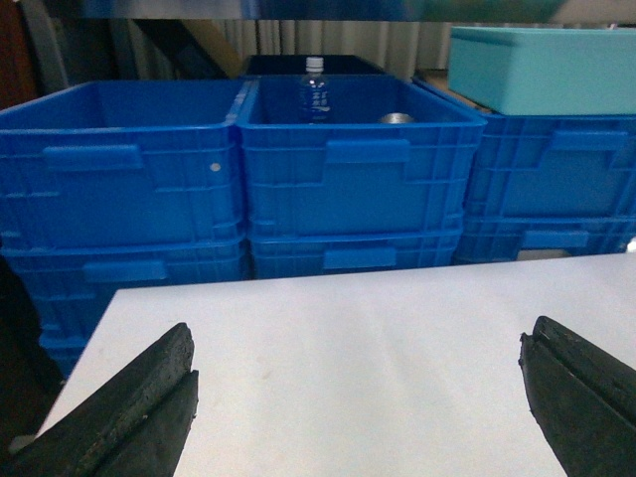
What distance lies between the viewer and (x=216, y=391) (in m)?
0.398

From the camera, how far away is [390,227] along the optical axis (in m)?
0.570

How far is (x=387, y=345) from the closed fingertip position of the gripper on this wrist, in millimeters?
374

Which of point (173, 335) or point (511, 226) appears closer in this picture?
point (173, 335)

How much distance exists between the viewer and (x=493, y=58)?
54.8cm

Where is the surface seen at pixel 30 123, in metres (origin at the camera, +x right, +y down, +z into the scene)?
(-0.411, -0.171, 0.552)

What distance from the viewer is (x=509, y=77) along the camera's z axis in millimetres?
516

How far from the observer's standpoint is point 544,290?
21.61 inches

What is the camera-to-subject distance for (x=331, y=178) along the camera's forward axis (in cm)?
52.2

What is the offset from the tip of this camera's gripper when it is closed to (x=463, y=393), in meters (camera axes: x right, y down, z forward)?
(0.127, 0.123, 0.300)

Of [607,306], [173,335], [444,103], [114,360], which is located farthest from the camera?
[444,103]

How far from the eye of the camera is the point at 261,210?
1.768 feet

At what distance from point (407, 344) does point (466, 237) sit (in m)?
0.253

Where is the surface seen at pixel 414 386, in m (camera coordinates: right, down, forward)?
(0.088, 0.141, 0.407)

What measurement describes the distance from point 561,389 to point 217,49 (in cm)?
145.1

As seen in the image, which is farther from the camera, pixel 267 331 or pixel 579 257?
pixel 579 257

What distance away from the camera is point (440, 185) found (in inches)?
21.58

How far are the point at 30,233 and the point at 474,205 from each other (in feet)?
2.001

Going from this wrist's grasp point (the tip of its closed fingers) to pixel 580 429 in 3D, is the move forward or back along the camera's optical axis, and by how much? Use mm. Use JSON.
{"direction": "back", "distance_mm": 21}

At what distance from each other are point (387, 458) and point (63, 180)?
465mm

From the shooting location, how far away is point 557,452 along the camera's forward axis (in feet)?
0.289

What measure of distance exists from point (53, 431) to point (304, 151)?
0.456 m

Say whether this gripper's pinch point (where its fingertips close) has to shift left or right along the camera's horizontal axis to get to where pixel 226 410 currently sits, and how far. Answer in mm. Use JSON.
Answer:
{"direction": "left", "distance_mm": 105}

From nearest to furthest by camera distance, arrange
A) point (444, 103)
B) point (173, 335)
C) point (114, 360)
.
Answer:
point (173, 335)
point (114, 360)
point (444, 103)

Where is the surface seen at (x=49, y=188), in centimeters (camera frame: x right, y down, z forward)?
(-33.2, -7.1, 47.6)

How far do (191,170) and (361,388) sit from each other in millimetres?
320
